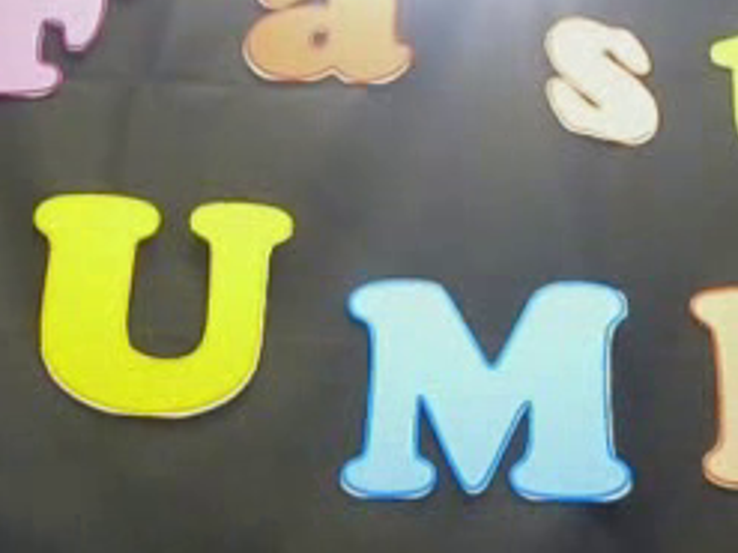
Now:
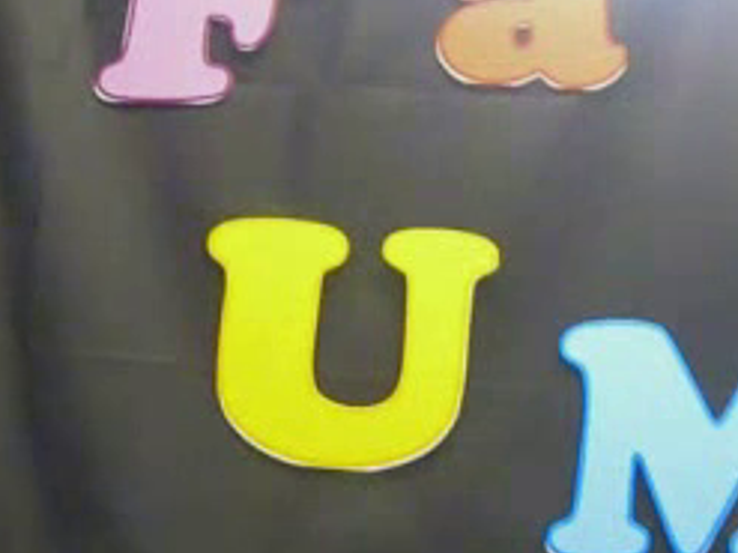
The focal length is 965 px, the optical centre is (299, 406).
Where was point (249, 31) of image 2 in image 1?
[79, 33]
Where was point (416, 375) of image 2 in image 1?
[219, 330]
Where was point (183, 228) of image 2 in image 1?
[13, 204]
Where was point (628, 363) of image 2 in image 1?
[411, 317]
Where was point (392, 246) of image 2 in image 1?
[199, 218]
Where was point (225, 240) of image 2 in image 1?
[50, 214]
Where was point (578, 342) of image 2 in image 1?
[365, 300]
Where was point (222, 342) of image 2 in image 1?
[45, 302]
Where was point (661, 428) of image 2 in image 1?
[442, 374]
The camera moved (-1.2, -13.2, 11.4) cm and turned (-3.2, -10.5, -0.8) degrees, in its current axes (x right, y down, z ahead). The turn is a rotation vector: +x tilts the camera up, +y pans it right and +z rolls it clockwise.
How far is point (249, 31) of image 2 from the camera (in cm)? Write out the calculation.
In image 1: (79, 33)
Lens distortion: too large to triangulate
Depth by eye ≈ 109.6 cm
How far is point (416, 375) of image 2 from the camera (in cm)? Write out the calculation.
In image 1: (219, 330)
Lens distortion: too large to triangulate
Depth by eye ≈ 105.6 cm
